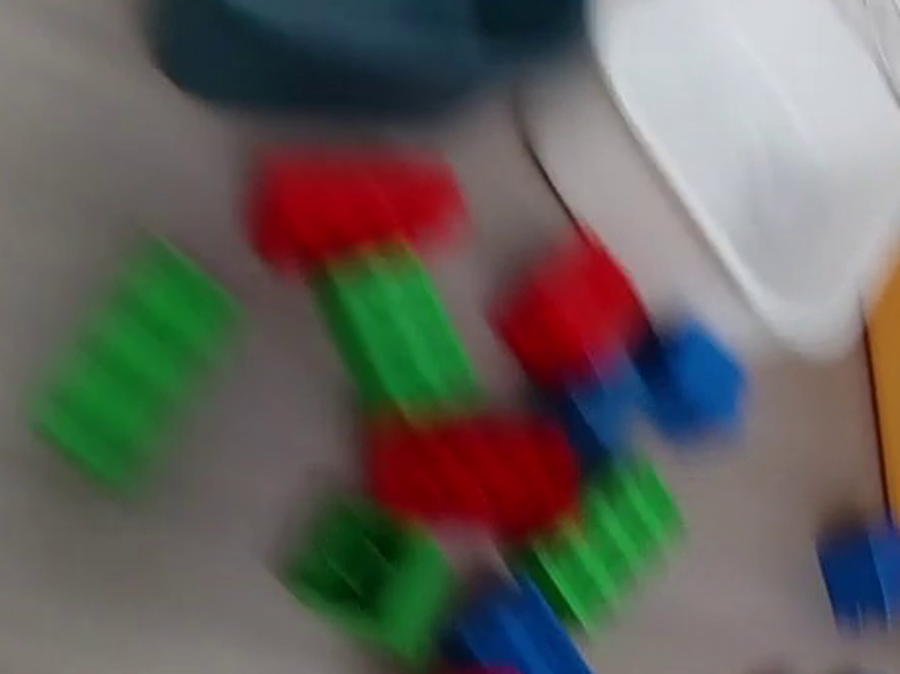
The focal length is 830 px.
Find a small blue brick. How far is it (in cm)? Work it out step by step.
Location: (696, 384)
Edges: (680, 322), (706, 437)
Apparent size = √((706 − 680)² + (437 − 322)²) = 118 px
Actual size ≈ 4.7 cm
Depth = focal length × actual size / apparent size = 830 × 4.7 / 118 = 33.1 cm
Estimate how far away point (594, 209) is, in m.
0.32
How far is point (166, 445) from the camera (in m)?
0.21
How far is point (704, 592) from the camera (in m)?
0.33
